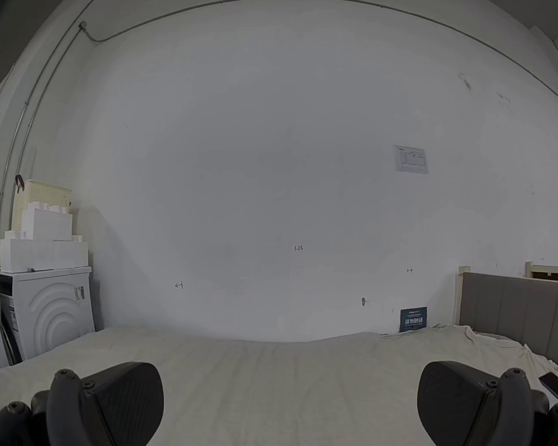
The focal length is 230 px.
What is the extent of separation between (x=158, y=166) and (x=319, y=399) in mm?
1383

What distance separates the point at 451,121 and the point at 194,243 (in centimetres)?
181.4

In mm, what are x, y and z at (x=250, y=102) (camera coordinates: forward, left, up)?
(1262, 172, 721)

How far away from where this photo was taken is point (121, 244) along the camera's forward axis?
1.199 meters

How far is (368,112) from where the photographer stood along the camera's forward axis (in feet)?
4.028

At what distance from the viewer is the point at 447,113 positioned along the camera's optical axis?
121.8 centimetres

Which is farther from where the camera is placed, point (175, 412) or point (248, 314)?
point (248, 314)

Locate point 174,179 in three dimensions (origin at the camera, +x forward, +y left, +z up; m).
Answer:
(1.224, 0.590, 0.258)

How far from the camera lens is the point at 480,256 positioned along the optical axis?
108.4cm

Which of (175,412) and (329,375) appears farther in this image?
(329,375)

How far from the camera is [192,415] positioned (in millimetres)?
426

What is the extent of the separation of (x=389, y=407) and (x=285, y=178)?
108.0cm

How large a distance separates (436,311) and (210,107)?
1794 millimetres

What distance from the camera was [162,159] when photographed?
1.245m

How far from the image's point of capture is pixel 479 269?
1074mm

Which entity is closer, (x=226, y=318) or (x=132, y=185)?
(x=226, y=318)

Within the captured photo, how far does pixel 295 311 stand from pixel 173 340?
634mm

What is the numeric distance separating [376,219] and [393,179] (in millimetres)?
257

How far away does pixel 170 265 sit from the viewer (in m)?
1.165

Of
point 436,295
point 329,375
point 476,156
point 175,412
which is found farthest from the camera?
point 476,156

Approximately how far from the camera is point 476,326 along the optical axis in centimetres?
77.2

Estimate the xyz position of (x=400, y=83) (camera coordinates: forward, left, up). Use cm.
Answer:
(125.5, -80.0, 97.9)

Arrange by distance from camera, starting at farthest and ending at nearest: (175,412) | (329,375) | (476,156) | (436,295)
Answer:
(476,156), (436,295), (329,375), (175,412)
